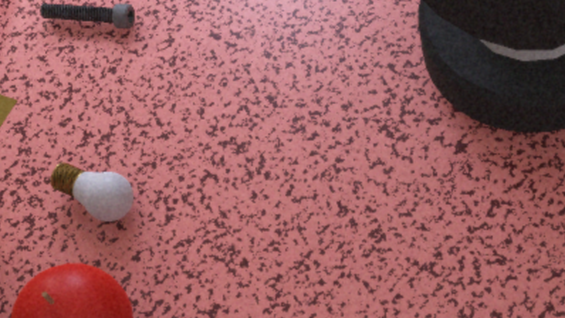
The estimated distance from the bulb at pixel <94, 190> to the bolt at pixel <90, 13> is 14 centimetres.
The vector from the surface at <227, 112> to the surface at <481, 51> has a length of 16 centimetres.
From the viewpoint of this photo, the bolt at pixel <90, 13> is 72 centimetres away.
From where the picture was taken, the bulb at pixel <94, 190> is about 63 centimetres away.
